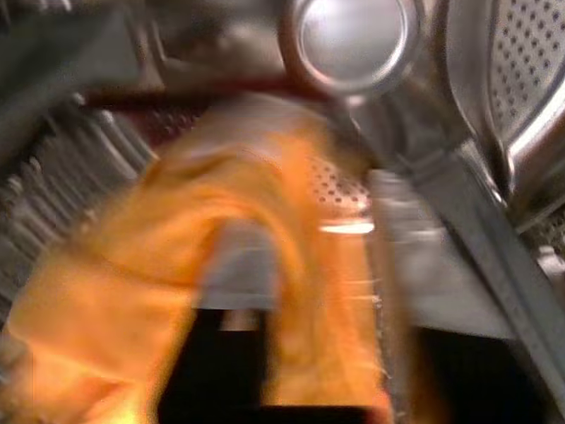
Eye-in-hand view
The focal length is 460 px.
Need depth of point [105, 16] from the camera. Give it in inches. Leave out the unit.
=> 17.0
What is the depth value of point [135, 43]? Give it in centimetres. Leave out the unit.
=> 44.7
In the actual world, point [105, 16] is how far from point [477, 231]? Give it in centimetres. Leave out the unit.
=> 42.7
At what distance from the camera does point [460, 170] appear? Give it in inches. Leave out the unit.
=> 20.1
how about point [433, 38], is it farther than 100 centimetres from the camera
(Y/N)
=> N
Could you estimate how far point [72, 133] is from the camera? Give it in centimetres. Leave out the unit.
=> 47.0
